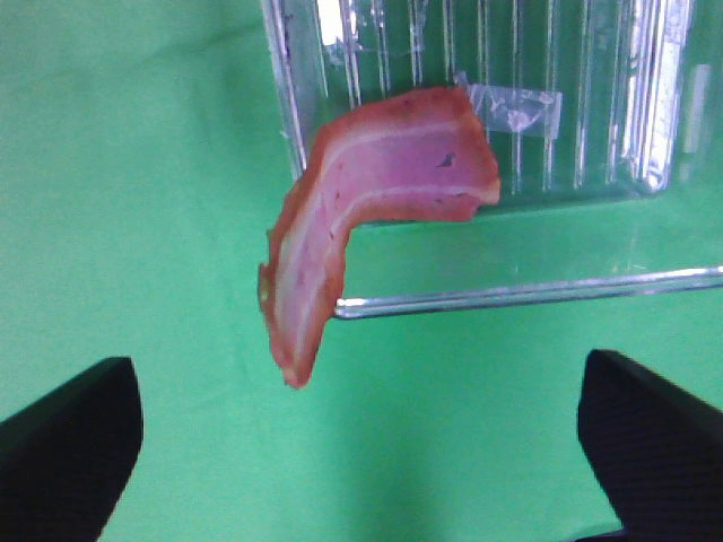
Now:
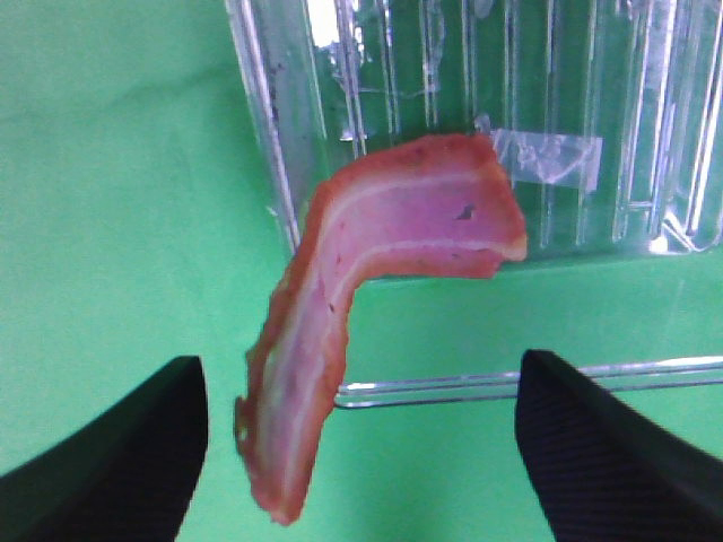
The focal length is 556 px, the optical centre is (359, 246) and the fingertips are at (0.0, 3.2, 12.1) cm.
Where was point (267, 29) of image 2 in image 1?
out of view
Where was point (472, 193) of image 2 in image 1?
[452, 142]
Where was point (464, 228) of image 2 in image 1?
[446, 175]
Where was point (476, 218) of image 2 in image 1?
[455, 165]
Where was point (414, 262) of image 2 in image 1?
[402, 207]
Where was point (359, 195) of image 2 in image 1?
[355, 141]
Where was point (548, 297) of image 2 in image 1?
[519, 236]
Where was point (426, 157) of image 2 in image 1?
[412, 108]
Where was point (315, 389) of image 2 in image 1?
[318, 293]
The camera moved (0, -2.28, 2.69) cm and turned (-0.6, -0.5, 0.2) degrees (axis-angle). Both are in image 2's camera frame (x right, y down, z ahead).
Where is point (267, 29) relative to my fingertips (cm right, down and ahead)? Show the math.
Match in image 1: out of view, so can't triangulate
Estimated depth ~ 15.4 cm
Right of the camera = (x - centre x) * depth / focal length = (267 - 359) * 15.4 / 556 = -2.5 cm
Down from the camera = (y - centre y) * depth / focal length = (29 - 246) * 15.4 / 556 = -6.0 cm
From the fingertips = (right, down, depth) - fingertips = (-2.5, -6.0, 15.4) - (0.0, 3.2, 12.1) = (-2.5, -9.2, 3.3) cm
Between the fingers? no
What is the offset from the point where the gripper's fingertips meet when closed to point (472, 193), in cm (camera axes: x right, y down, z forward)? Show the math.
Match in image 1: (452, 142)
Lens distortion: small
Corrected for the turn = (452, 142) rotated by (0.6, 0.5, -0.2) degrees = (457, 135)
Shift in y = 135 - 193 = -58 px
Pixels from centre = 135 - 246 = -111 px
Depth = (focal length * move down - pixels from centre * move ahead) / shift = (556 * (-2.28) - (-111) * 2.69) / (-58) = (-1267.68 - (-298.59)) / (-58) = -969.09 / (-58) = 16.7 cm
Right of the camera = (x - centre x) * depth / focal length = (472 - 359) * 16.7 / 556 = 3.4 cm
Down from the camera = (y - centre y) * depth / focal length = (193 - 246) * 16.7 / 556 = -1.6 cm
From the fingertips = (right, down, depth) - fingertips = (3.4, -1.6, 16.7) - (0.0, 3.2, 12.1) = (3.4, -4.8, 4.6) cm
Between the fingers? no
